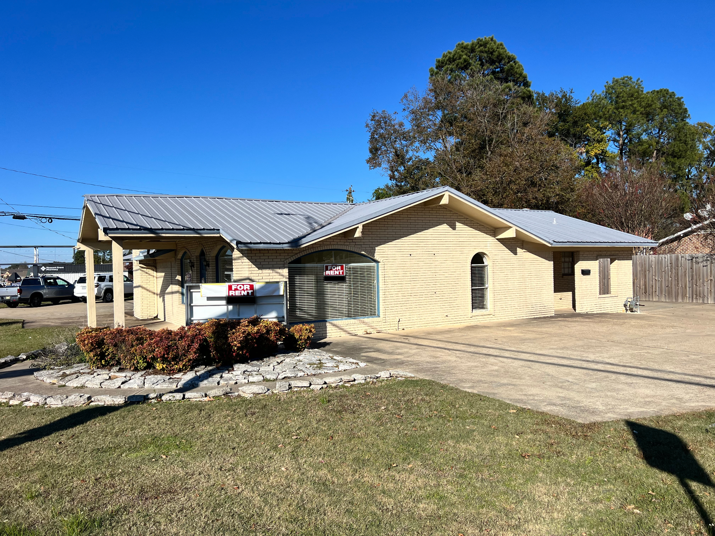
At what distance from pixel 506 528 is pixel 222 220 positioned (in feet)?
40.4

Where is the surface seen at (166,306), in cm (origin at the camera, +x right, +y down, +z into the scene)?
(-674, 136, 1967)

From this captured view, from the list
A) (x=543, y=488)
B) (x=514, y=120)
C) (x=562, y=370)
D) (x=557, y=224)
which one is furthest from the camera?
(x=514, y=120)

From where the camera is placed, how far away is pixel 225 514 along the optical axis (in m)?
4.37

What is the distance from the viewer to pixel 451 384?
28.9 feet

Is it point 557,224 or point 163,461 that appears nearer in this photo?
point 163,461

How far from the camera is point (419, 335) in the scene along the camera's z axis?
583 inches

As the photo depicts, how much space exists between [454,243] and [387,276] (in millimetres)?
2672

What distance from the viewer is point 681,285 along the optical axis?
25.2 metres

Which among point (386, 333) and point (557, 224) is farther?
point (557, 224)

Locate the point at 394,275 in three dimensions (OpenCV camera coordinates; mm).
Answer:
(1051, 214, 15945)

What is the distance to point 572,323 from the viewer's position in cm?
1692

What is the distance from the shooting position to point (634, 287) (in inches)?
1070

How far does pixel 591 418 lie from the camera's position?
21.9 feet

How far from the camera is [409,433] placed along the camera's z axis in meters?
6.28

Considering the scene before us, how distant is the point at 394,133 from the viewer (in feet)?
130

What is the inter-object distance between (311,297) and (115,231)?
4.98 meters

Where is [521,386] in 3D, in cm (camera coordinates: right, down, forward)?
(250, 181, 855)

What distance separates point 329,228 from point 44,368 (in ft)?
23.2

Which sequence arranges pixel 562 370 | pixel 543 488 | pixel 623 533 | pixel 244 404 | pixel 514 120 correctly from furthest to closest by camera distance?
pixel 514 120 → pixel 562 370 → pixel 244 404 → pixel 543 488 → pixel 623 533

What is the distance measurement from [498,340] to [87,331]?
357 inches

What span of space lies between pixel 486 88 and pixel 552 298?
81.8 ft

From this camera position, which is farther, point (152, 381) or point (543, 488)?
point (152, 381)
